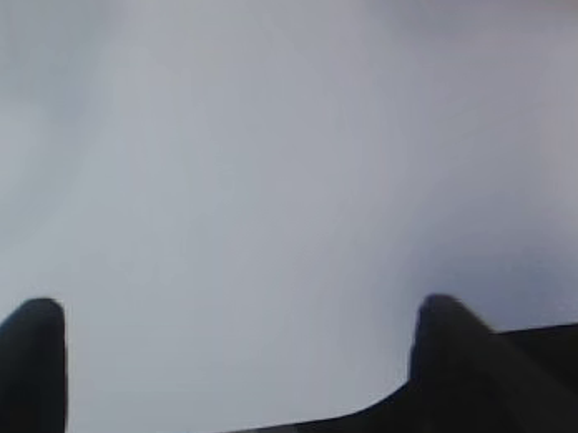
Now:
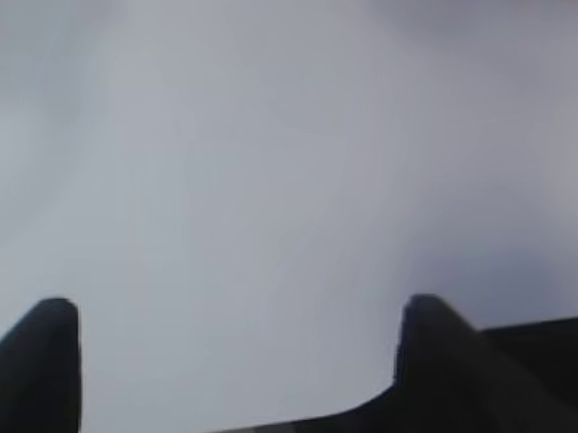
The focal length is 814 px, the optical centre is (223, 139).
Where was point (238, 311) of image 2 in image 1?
[246, 315]
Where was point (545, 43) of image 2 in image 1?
[553, 52]
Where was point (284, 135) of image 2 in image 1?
[294, 141]
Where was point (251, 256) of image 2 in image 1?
[260, 261]
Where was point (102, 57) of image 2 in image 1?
[113, 63]
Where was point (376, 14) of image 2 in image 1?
[385, 21]
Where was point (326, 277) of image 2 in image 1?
[334, 282]
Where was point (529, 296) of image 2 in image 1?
[535, 302]
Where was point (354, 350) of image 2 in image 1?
[361, 355]
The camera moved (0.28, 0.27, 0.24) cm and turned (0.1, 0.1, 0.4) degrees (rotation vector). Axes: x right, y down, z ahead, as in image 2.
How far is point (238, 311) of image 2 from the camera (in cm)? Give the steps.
Match in image 1: (246, 315)
Lens distortion: small
Corrected for the turn = (246, 315) rotated by (-0.1, -0.1, -0.4) degrees = (246, 316)
Parallax in x = 246 - 238 = 8 px, too small to triangulate
Estimated depth ≈ 29.7 cm
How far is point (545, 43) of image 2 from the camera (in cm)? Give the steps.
Match in image 1: (553, 52)
Lens distortion: small
Corrected for the turn = (553, 52) rotated by (-0.1, -0.1, -0.4) degrees = (551, 51)
Parallax in y = 51 - 43 = 8 px, too small to triangulate
Estimated depth ≈ 29.7 cm
